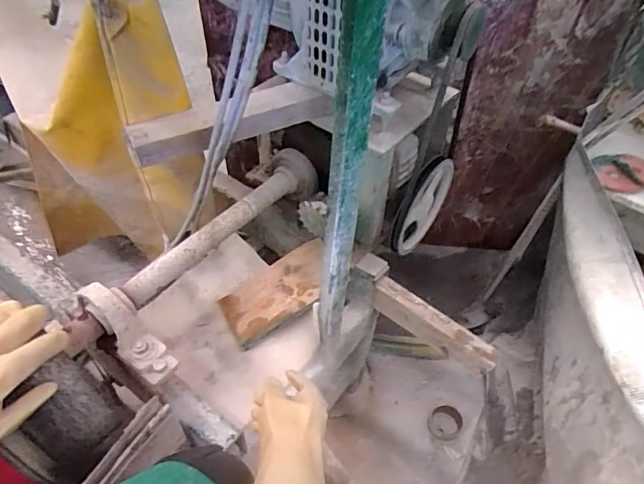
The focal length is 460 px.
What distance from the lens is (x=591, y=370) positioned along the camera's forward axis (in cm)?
74.7

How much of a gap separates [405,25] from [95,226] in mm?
914

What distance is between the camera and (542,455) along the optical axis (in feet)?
3.093

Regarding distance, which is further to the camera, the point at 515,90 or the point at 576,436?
the point at 515,90

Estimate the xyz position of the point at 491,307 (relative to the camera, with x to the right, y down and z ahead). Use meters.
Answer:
(0.544, 0.212, 1.455)

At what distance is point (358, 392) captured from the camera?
1.252m

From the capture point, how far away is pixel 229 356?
859mm

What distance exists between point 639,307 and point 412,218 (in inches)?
16.26

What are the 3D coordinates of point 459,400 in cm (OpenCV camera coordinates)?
(38.0, 43.8, 123.1)

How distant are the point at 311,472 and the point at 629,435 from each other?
520mm

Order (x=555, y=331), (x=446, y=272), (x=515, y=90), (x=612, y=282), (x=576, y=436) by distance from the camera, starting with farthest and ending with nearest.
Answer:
(x=446, y=272) → (x=515, y=90) → (x=555, y=331) → (x=576, y=436) → (x=612, y=282)

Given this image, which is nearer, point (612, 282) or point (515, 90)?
point (612, 282)

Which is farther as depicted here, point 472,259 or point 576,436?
point 472,259

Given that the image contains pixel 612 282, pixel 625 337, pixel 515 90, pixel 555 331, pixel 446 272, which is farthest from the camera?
pixel 446 272

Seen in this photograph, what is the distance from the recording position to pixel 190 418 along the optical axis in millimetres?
692

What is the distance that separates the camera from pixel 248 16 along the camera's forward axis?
0.501 m

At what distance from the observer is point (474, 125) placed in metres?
1.236

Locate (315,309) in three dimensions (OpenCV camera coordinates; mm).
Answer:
(-11, 131, 873)

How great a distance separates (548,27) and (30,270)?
117.2cm

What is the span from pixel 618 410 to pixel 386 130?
56.7cm

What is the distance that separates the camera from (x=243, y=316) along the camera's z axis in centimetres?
89.1

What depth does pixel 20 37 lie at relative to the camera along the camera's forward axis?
0.850 metres

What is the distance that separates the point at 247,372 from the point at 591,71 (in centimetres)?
103.7
